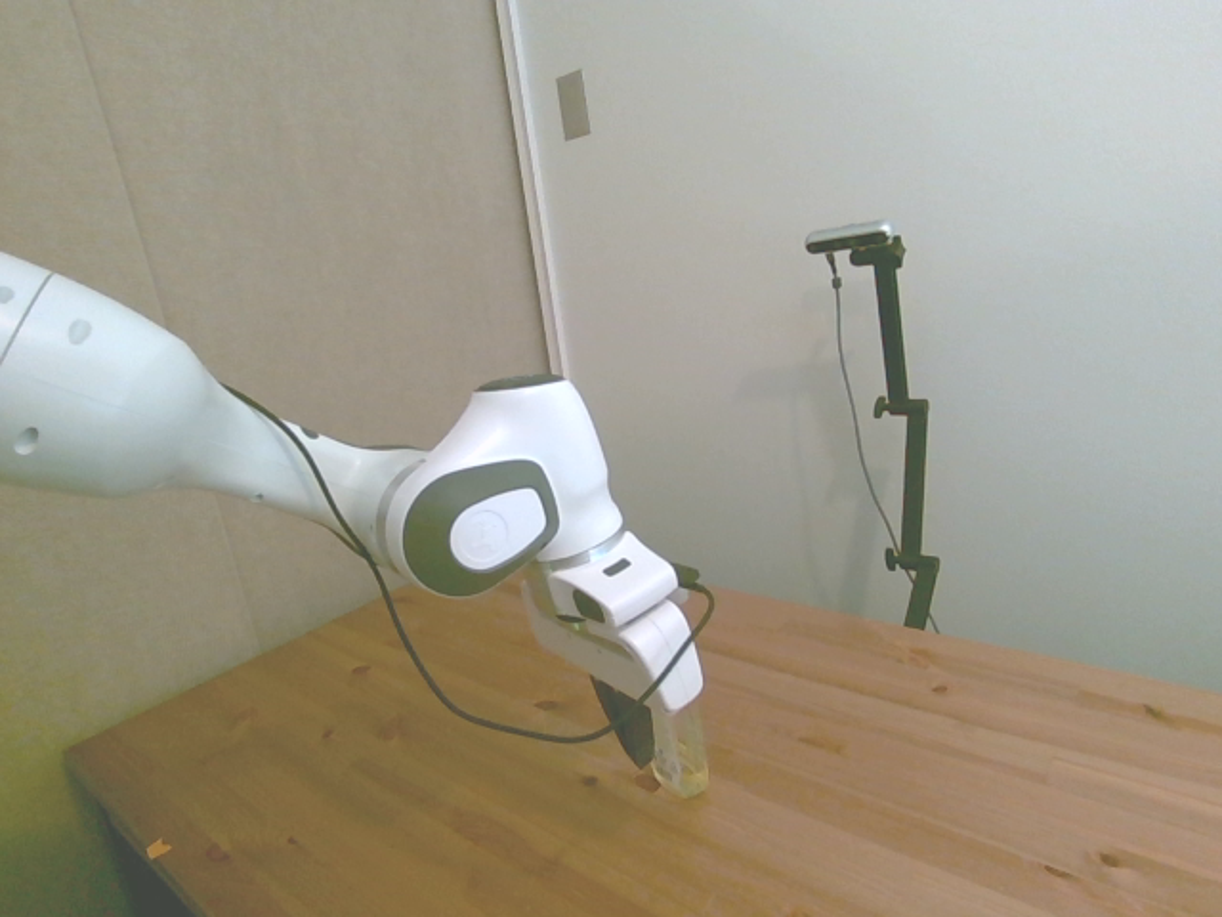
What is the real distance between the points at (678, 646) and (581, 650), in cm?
11.3
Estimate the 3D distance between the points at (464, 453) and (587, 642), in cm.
19.9
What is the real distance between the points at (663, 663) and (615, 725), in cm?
14.6
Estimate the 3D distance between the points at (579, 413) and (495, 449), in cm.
7.1
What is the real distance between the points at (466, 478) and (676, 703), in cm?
22.1
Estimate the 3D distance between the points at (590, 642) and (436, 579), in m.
0.166
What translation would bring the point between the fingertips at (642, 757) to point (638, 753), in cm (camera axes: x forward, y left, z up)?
-2.0, 0.4, 1.1
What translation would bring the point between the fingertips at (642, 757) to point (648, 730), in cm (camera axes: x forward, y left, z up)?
-2.0, -0.4, 3.0
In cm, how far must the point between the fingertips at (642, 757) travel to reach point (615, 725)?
4.1
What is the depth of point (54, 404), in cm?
35.1
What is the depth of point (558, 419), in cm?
53.5
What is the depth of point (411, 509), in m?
0.484
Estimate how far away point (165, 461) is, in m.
0.403
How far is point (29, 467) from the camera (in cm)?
36.1
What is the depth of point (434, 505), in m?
0.481
